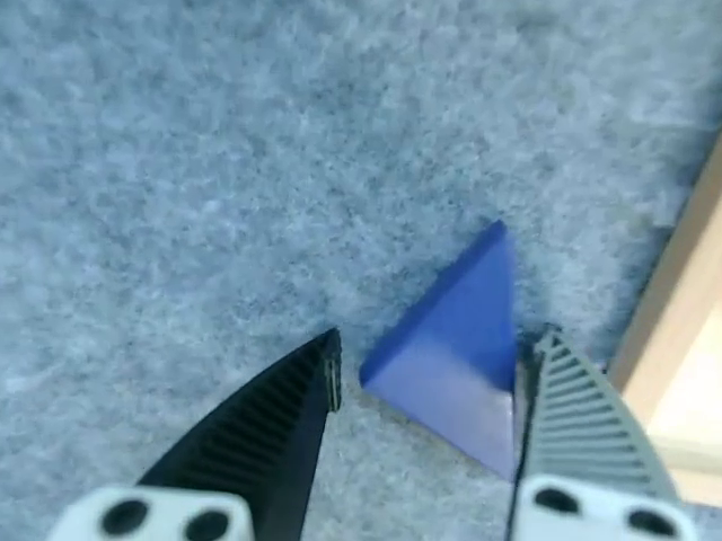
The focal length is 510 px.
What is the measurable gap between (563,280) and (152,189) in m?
0.089

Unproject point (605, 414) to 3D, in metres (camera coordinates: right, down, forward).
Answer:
(0.043, 0.025, 0.090)

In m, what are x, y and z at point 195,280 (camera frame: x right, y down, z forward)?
(-0.036, 0.002, 0.112)

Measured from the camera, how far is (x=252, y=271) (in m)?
0.111

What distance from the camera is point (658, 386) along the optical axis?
0.112 meters

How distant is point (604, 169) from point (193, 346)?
0.317 ft

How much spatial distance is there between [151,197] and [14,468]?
8.7cm

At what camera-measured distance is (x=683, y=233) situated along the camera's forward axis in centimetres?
10.2

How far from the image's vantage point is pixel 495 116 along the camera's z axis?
0.098m

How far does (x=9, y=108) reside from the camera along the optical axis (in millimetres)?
99

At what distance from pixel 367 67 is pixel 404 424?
0.273 ft

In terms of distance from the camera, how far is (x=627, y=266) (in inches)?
4.33

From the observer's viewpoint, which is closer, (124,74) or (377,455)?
(124,74)

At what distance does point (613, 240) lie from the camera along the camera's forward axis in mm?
108

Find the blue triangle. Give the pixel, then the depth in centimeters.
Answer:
(451,327), 11.0 centimeters

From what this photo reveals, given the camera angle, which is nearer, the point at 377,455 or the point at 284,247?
the point at 284,247

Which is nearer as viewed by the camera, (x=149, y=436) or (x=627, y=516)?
(x=627, y=516)

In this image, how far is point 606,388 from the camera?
0.313 ft
